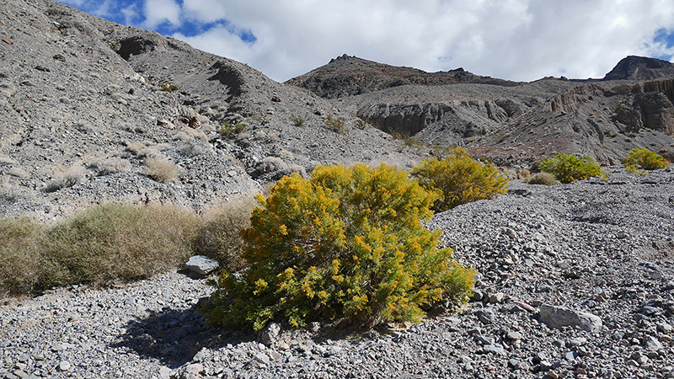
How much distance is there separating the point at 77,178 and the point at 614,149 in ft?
106

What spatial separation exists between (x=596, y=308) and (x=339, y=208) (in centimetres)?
259

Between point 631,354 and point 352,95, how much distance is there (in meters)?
53.7

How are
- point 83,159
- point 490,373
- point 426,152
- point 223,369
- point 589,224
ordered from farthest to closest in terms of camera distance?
1. point 426,152
2. point 83,159
3. point 589,224
4. point 223,369
5. point 490,373

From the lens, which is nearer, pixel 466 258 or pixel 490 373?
pixel 490 373

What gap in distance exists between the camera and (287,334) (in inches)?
130

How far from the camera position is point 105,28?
95.5ft

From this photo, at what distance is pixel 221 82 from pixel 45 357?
21295 millimetres

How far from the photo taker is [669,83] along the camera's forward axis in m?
34.9

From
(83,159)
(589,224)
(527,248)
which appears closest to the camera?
(527,248)

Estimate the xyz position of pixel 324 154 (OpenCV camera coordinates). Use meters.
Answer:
(-0.56, -1.59, 15.60)

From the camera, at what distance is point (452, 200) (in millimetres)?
8930

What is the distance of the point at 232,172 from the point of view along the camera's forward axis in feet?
35.8

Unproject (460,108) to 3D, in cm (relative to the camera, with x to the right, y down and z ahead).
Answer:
(1430, -942, 3975)

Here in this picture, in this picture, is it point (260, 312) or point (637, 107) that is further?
point (637, 107)

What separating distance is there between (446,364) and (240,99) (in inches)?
748

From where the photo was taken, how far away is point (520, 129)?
2892cm

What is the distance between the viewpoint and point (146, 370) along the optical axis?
3.14 meters

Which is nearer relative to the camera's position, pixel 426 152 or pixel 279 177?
pixel 279 177

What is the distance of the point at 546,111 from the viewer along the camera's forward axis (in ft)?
97.3

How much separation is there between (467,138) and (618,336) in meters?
34.0

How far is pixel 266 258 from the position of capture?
3.51 metres

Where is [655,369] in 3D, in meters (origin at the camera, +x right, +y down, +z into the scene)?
(2.04, 1.16, 2.20)
